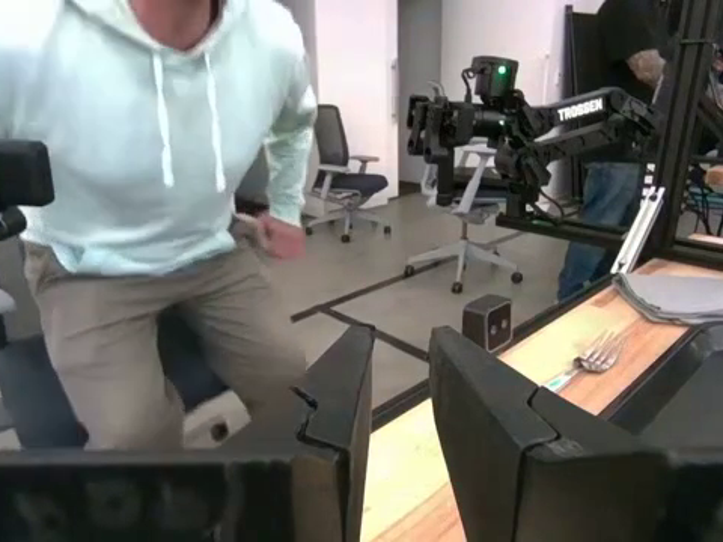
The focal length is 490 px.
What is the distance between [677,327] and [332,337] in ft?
6.116

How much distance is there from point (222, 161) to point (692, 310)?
580 millimetres

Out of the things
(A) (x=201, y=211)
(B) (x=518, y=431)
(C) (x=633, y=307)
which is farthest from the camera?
(A) (x=201, y=211)

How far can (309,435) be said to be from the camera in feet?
0.202

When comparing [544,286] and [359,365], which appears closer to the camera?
[359,365]

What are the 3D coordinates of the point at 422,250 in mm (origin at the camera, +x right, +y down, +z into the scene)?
(425, -143, 3436)

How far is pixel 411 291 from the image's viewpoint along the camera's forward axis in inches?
110.02

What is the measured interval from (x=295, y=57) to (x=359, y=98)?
3405mm

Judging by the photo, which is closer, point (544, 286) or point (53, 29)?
point (53, 29)

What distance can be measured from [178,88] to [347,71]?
349.0 cm

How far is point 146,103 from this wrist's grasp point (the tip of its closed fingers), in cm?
55.0

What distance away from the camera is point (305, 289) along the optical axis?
2.869 metres

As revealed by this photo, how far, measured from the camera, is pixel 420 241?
361.8 centimetres

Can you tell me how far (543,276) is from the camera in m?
2.924

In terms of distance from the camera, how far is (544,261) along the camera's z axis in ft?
10.408

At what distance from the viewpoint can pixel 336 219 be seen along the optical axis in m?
4.133

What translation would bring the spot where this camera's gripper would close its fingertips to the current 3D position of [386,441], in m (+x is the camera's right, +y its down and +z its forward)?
(0.010, 0.124, 0.298)

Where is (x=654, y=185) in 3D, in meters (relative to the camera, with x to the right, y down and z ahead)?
(0.419, -0.122, 0.695)

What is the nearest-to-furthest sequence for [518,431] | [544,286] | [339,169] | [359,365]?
[518,431] < [359,365] < [544,286] < [339,169]

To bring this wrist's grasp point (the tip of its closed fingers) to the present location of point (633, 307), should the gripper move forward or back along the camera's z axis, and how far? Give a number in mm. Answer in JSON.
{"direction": "forward", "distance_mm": 455}

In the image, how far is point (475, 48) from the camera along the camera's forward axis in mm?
3986

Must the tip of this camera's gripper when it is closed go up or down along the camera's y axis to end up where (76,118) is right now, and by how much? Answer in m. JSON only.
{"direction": "up", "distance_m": 0.181}

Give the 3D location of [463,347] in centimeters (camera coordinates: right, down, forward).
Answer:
(1.9, 1.4, 9.4)

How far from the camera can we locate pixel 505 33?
12.516 ft

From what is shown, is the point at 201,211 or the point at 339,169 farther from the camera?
the point at 339,169

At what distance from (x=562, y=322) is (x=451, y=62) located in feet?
13.336

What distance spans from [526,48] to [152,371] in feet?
12.666
